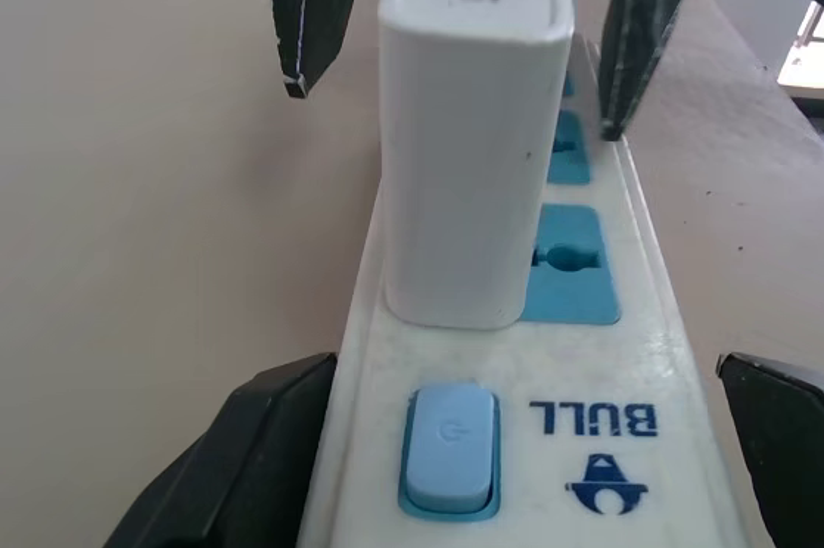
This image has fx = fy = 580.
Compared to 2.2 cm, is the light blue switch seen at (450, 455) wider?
No
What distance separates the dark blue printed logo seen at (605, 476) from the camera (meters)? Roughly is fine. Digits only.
0.08
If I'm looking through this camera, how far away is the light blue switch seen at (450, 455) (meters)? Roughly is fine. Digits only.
0.08
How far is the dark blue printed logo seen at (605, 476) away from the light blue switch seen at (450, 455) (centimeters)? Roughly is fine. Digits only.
2
